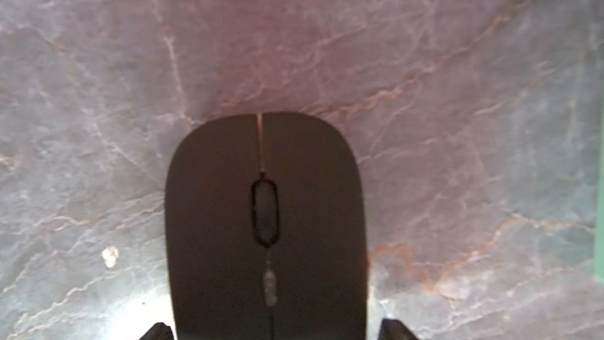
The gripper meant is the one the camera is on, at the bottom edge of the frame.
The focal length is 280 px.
end effector line-up move for the mouse located at <232, 238>: 11 millimeters left; 42 millimeters up
